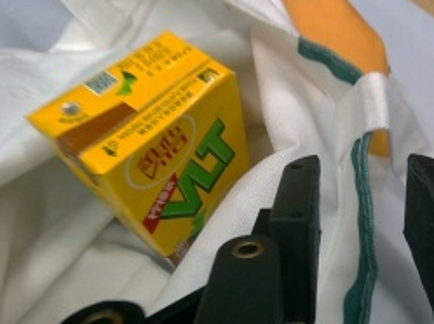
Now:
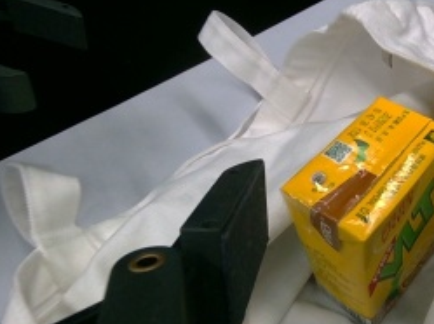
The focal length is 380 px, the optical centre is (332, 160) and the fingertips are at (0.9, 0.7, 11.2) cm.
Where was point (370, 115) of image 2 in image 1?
[148, 48]
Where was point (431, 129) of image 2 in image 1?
[207, 68]
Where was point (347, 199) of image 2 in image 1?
[99, 131]
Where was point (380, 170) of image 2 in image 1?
[141, 104]
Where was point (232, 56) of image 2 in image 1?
out of view
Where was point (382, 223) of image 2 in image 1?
[131, 157]
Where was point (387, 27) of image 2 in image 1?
out of view
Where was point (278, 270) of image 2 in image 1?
[75, 211]
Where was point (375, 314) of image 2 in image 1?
[173, 252]
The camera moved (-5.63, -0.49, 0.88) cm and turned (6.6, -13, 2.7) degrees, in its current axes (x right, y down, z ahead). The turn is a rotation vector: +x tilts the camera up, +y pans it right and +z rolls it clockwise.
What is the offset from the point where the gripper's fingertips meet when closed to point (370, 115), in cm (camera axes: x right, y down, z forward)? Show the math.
Same point in image 1: (148, 48)
Lens distortion: small
Without the rotation = (148, 48) rotated by (-6.6, 13, -2.7) degrees = (245, 107)
Disparity in x = 245 - 370 = -125 px
Pixels from centre = 245 - 332 = -87 px
Depth = (focal length × move right - pixels from centre × move ahead) / disparity = (380 × (-5.63) - (-87) × 0.88) / (-125) = (-2139.4 - (-76.56)) / (-125) = -2062.84 / (-125) = 16.5 cm
Right of the camera = (x - centre x) × depth / focal length = (370 - 332) × 16.5 / 380 = 1.6 cm
Down from the camera = (y - centre y) × depth / focal length = (115 - 160) × 16.5 / 380 = -2.0 cm
From the fingertips = (right, down, depth) - fingertips = (1.6, -2.0, 16.5) - (0.9, 0.7, 11.2) = (0.7, -2.7, 5.3) cm
If I closed now, would that point be between the fingertips? no
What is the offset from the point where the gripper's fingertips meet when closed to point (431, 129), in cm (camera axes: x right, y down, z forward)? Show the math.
Same point in image 1: (207, 68)
Lens distortion: small
Without the rotation = (207, 68) rotated by (-6.6, 13, -2.7) degrees = (296, 120)
Disparity in x = 296 - 431 = -135 px
Pixels from centre = 296 - 332 = -36 px
Depth = (focal length × move right - pixels from centre × move ahead) / disparity = (380 × (-5.63) - (-36) × 0.88) / (-135) = (-2139.4 - (-31.68)) / (-135) = -2107.72 / (-135) = 15.6 cm
Right of the camera = (x - centre x) × depth / focal length = (431 - 332) × 15.6 / 380 = 4.1 cm
Down from the camera = (y - centre y) × depth / focal length = (129 - 160) × 15.6 / 380 = -1.3 cm
From the fingertips = (right, down, depth) - fingertips = (4.1, -1.3, 15.6) - (0.9, 0.7, 11.2) = (3.2, -2.0, 4.4) cm
If I closed now, would that point be between the fingertips? no
